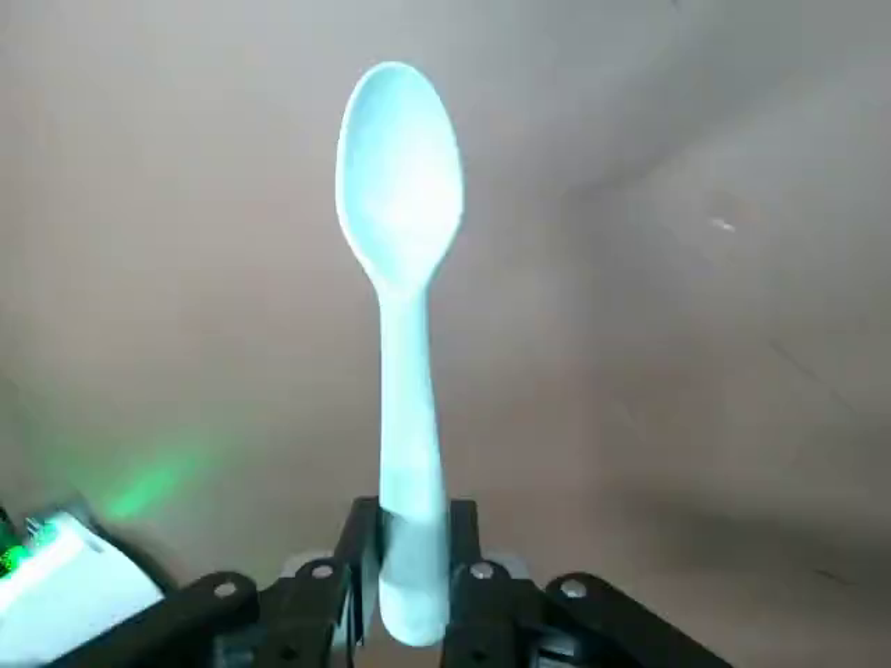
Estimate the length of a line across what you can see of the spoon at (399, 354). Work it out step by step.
Real size ~ 14.5 cm
Opposite edges: (399, 63), (399, 639)
Size in pixels = 639 - 63 = 576 px
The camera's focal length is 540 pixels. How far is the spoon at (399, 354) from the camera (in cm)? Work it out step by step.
Distance from the camera = focal length * real size / size in pixels = 540 * 14.5 / 576 = 13.6 cm
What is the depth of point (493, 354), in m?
0.245
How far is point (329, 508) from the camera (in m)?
0.345
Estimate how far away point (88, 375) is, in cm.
40.5
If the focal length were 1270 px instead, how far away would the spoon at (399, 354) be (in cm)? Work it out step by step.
Distance from the camera = focal length * real size / size in pixels = 1270 * 14.5 / 576 = 32.0 cm
